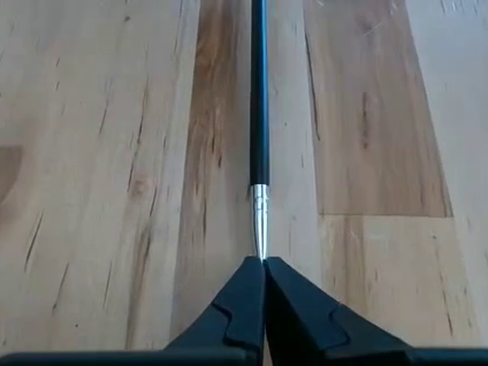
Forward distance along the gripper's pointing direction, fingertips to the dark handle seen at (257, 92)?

roughly 19 mm

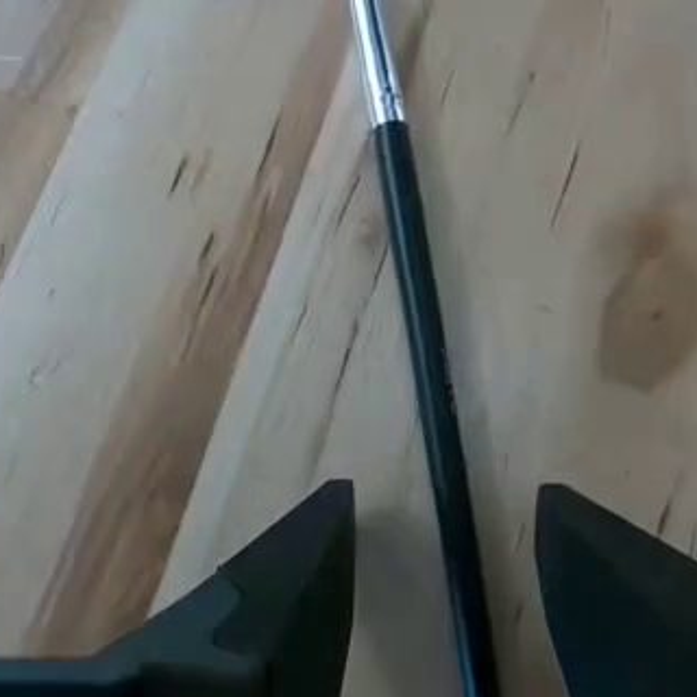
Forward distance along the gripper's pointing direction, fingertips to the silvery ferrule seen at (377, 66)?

roughly 47 mm

